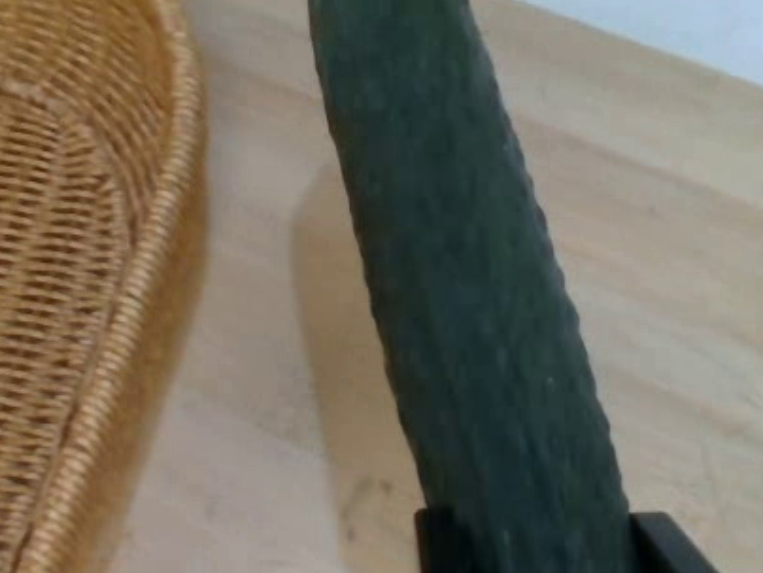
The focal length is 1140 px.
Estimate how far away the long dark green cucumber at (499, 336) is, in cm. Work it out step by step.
Real size ≈ 3.3 cm
Edges: (385, 369), (576, 315)
Apparent size = √((576 − 385)² + (369 − 315)²) = 198 px
Distance from the camera = focal length × real size ÷ apparent size = 1140 × 3.3 ÷ 198 = 19.0 cm
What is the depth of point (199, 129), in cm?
33.7
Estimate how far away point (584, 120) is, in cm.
40.4
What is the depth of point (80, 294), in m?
0.400
